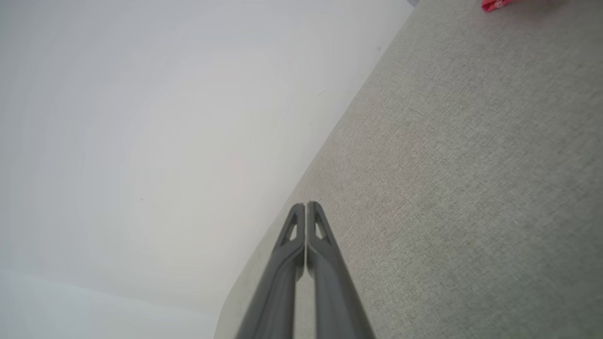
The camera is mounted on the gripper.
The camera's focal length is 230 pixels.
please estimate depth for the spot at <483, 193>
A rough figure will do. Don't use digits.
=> Fourteen centimetres.
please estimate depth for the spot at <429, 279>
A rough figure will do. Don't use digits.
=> Fifteen centimetres.
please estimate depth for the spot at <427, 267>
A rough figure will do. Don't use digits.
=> Sixteen centimetres.
